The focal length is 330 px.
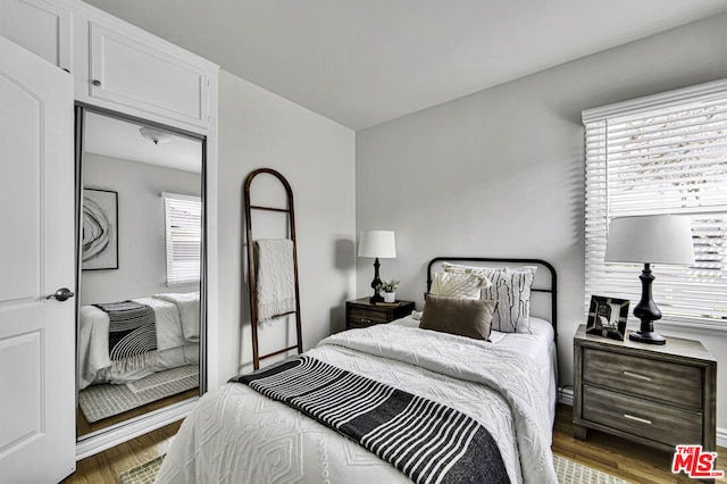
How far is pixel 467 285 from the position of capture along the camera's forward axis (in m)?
2.45

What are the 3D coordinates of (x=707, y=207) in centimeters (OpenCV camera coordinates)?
(206, -21, 200)

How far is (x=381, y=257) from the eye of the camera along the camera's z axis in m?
3.28

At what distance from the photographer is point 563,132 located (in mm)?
2523

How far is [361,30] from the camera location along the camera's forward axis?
2152 millimetres

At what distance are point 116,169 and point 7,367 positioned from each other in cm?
117

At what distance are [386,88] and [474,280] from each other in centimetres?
179

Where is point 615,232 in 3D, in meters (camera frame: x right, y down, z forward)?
(1.51, -0.06, 2.00)

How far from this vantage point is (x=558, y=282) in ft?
8.38

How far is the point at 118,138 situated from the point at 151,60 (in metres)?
0.58

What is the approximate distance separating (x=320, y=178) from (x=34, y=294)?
2379mm

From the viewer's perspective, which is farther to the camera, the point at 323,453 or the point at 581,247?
the point at 581,247

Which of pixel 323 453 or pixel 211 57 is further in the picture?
pixel 211 57

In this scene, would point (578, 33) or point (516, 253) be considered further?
point (516, 253)

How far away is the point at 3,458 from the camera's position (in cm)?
150

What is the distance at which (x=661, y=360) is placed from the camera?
5.91 ft

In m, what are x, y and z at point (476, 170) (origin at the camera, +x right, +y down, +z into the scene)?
(1.01, -0.64, 2.99)

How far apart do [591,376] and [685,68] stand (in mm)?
2019

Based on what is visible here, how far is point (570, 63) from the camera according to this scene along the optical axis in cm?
251

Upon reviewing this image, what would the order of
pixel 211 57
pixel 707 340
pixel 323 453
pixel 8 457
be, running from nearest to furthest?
pixel 323 453 < pixel 8 457 < pixel 707 340 < pixel 211 57

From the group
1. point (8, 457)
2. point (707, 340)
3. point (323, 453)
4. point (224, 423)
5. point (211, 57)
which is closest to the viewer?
point (323, 453)

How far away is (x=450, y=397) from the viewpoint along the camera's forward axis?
4.42 ft

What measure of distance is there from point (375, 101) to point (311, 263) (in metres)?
1.69
